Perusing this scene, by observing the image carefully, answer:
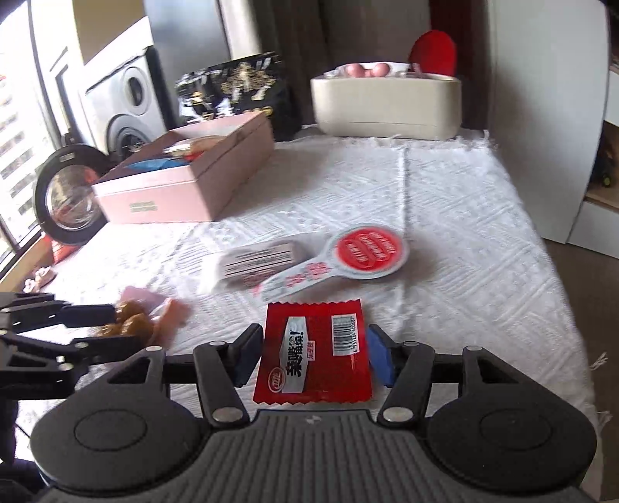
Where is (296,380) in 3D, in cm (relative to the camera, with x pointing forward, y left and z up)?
(12.1, 0.8, -5.3)

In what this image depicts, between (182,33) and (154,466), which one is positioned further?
(182,33)

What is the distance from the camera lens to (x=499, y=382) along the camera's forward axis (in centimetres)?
6.6

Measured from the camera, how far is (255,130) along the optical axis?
0.36m

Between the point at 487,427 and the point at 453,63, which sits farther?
the point at 453,63

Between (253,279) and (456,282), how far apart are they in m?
0.15

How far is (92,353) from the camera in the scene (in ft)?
0.43

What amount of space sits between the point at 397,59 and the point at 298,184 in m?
0.63

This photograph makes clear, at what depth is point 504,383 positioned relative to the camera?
0.209 ft

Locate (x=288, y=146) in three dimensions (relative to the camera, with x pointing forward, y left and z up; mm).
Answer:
(432, 40, 182)

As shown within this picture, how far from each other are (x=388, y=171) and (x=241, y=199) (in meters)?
0.17

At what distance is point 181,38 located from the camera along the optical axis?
0.55 meters

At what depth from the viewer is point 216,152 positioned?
290mm

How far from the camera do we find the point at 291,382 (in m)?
0.12

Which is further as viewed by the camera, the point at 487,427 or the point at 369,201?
the point at 369,201

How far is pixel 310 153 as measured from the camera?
396 millimetres

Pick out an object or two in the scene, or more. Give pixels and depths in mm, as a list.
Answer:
- barcode (345, 334): 142 mm

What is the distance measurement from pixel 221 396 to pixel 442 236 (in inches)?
8.59
